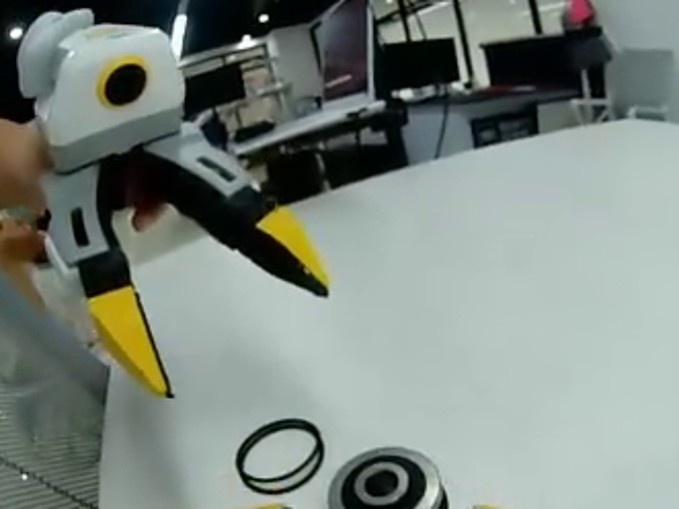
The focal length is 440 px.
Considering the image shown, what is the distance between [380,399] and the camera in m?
0.209

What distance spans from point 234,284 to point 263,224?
8.04 inches

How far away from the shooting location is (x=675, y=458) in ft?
0.398

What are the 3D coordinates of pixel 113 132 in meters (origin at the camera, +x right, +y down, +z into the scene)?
(-0.112, -0.062, 0.190)

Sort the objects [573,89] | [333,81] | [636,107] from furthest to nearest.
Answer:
[573,89] → [636,107] → [333,81]

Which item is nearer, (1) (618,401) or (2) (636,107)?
(1) (618,401)

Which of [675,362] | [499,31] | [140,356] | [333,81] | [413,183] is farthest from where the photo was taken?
[499,31]

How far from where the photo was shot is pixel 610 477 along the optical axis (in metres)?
0.128

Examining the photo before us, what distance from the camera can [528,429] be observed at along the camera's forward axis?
164mm

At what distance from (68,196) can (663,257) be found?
38.7 cm

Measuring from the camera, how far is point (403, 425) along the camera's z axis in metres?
0.188

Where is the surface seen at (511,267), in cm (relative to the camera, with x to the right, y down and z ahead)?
(12.7, 0.9, 30.4)

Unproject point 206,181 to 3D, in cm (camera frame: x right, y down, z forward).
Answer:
(-6.8, -3.8, 21.4)

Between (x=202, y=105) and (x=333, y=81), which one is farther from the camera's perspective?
(x=202, y=105)

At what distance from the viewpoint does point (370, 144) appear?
2.410 metres

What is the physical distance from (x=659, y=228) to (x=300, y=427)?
0.338m

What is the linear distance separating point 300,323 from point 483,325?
0.125 meters

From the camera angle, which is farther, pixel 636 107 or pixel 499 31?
pixel 499 31

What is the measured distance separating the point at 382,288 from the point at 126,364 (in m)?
0.209

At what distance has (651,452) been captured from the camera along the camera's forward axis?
0.426 ft

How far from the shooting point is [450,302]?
0.919 ft

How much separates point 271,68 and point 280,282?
432.5cm

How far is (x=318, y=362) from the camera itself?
25.1 centimetres
